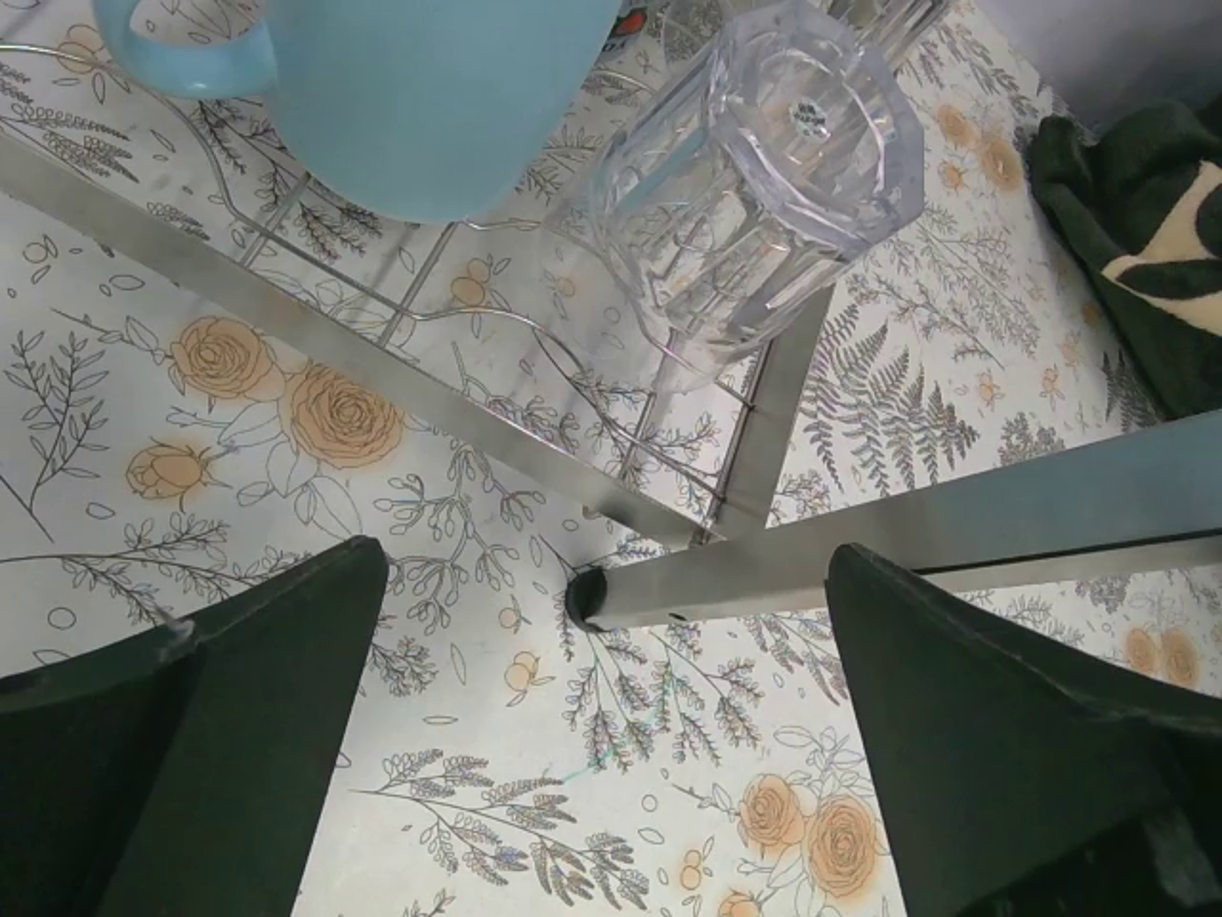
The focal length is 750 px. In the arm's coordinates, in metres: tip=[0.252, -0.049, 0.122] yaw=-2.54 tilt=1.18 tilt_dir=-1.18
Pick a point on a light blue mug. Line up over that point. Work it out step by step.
Light blue mug: at (417, 104)
Spot straight below the gripper: (442, 599)
Error right in the picture ≈ -0.039 m
Error up in the picture ≈ 0.108 m
Picture right, in the arm's axes = (cos(yaw), sin(yaw)) = (cos(-2.54), sin(-2.54)) = (-0.824, -0.566)
Picture up, in the arm's axes = (-sin(yaw), cos(yaw)) = (0.566, -0.824)
Move = error right * picture right + error up * picture up = -0.039 * (-0.824, -0.566) + 0.108 * (0.566, -0.824) = (0.093, -0.067) m
New position = tip + move = (0.252, -0.049) + (0.093, -0.067) = (0.345, -0.116) m
Distance to move = sqrt(0.093^2 + (-0.067)^2) = 0.115 m
Lined up already (within 0.02 m)? 0.115 >= 0.02, so no
